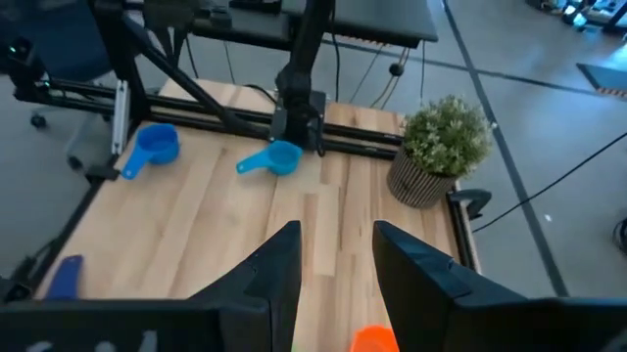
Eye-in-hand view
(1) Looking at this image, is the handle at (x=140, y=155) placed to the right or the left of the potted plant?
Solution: Left.
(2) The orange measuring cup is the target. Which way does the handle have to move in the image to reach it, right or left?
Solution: Right.
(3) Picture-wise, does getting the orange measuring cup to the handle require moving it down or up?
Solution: Up.
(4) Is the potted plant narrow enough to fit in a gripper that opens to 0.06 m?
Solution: No.
